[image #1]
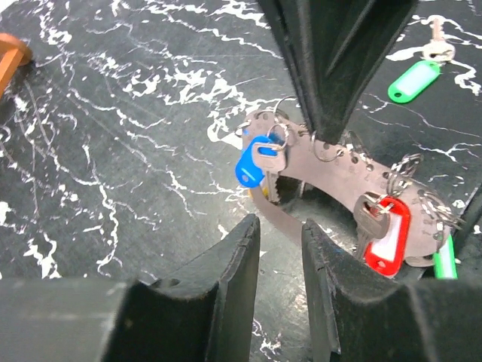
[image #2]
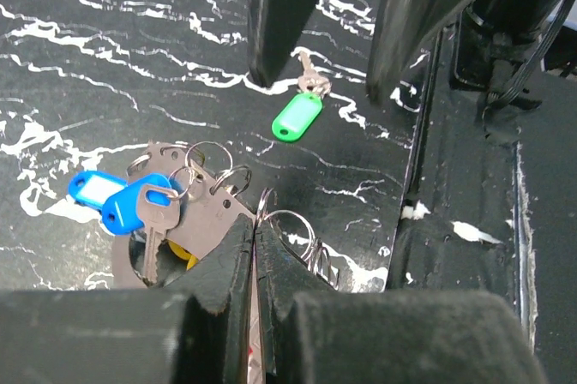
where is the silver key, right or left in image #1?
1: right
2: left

1

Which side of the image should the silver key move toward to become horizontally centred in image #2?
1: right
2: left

1

